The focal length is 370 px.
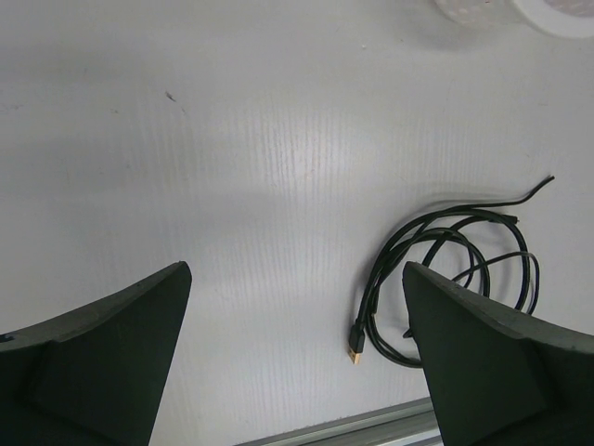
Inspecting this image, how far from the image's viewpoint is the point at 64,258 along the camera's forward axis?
225 millimetres

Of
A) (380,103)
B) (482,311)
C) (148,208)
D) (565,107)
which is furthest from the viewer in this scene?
(565,107)

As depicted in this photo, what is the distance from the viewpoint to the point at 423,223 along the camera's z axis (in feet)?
0.931

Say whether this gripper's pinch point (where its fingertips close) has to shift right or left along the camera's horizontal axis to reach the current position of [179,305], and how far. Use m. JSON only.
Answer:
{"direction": "left", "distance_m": 0.044}

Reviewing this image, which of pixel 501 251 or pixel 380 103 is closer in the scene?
pixel 380 103

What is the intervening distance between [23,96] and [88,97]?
0.032m

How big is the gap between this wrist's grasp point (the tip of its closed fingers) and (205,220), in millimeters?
116

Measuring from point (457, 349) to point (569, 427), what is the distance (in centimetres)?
3.8

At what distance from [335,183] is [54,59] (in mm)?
185

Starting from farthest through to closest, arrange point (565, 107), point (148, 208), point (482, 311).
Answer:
point (565, 107)
point (148, 208)
point (482, 311)

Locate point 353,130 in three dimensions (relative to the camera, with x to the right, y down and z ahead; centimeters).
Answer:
(3.8, -7.0, 25.9)

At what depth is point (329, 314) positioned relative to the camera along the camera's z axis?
29.1 centimetres

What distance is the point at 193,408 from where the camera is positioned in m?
0.277

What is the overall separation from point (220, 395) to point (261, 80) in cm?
23.2

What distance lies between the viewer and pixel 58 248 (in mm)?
223

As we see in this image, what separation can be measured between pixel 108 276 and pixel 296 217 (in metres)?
0.131

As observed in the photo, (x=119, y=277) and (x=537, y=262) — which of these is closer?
(x=119, y=277)

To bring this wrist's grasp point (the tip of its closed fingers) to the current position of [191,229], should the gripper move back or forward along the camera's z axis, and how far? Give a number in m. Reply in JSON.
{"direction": "forward", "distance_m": 0.094}

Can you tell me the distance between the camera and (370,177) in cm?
27.2

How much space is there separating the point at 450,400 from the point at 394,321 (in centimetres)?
21.3

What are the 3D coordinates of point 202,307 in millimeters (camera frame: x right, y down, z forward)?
(-69, 56, 259)

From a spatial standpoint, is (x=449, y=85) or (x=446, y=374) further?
(x=449, y=85)

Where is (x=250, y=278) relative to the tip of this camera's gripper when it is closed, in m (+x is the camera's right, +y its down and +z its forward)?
(-0.034, 0.019, 0.115)

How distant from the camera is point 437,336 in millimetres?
114

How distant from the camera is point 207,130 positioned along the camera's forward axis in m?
0.231

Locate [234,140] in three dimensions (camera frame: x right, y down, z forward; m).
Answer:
(-0.042, -0.057, 0.238)

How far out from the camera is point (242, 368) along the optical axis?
0.281 meters
